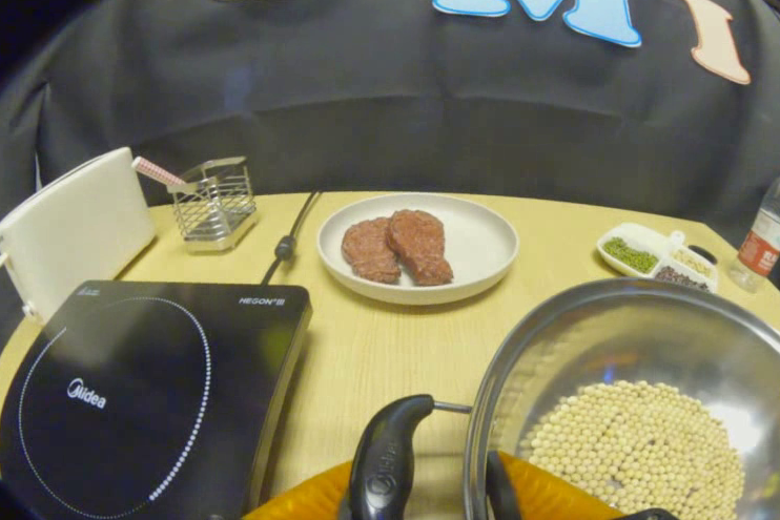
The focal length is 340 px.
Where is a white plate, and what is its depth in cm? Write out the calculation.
Position in the image: (480, 237)
Edge pixels: (319, 248), (517, 248)
Size in the image = 517 - 319 = 198 px
Actual size: about 21.5 cm
Depth = focal length * actual size / size in the image = 340 * 21.5 / 198 = 36.9 cm
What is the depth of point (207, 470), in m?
0.112
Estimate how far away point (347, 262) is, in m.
0.343
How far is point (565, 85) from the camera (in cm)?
42.1
